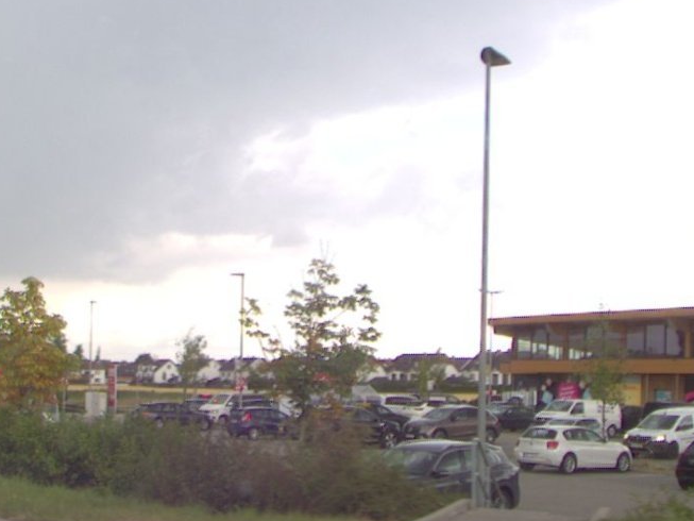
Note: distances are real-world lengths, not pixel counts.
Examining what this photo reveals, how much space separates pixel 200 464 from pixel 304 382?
2950mm

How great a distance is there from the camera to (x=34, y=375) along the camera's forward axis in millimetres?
27204

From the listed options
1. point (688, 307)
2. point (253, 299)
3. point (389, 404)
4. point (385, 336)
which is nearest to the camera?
point (253, 299)

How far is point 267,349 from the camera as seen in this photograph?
676 inches

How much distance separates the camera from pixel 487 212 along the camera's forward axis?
63.0ft

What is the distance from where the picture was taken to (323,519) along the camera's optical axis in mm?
11283

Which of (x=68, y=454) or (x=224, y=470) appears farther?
(x=68, y=454)

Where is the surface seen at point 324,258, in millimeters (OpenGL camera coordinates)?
(-403, 12, -17519)

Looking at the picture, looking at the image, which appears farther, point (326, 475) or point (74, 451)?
point (74, 451)

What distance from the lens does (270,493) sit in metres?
14.3

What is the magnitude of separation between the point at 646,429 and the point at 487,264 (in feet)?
81.3

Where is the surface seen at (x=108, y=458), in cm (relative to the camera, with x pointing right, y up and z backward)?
(-467, -371, -1988)

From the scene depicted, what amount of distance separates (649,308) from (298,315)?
231ft

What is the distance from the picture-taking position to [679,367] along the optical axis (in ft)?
239

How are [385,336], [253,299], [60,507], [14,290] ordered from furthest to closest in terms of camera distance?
[14,290] > [385,336] > [253,299] > [60,507]

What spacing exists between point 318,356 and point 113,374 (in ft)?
202

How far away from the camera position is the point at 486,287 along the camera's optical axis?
1904 centimetres

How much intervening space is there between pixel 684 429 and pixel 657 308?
42565 mm

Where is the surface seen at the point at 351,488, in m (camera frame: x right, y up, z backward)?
(0.04, -2.52, -11.96)

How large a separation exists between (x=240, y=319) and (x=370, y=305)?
7.05ft

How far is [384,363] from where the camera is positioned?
17162 millimetres

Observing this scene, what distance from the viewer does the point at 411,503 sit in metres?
12.5

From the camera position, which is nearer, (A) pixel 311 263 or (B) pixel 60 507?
(B) pixel 60 507
